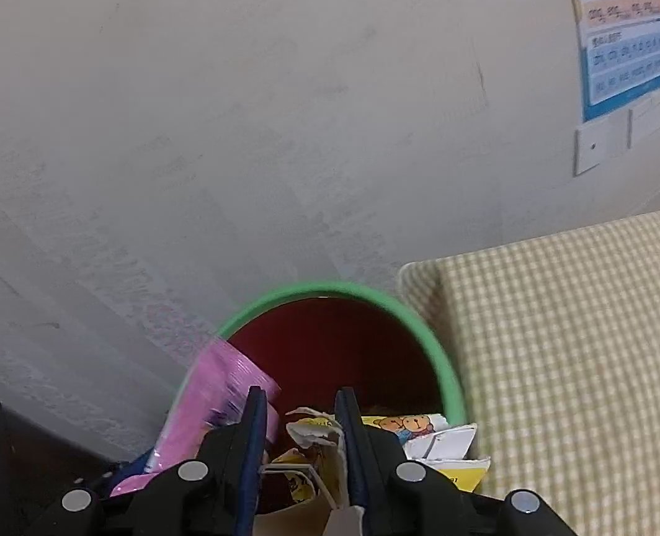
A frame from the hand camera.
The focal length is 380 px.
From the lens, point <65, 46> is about 224mm away.
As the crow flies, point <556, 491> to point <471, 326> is 139mm.
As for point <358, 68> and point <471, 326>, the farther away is point <358, 68>.
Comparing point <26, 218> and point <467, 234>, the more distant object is point <467, 234>.
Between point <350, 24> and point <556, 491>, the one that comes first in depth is point <556, 491>.
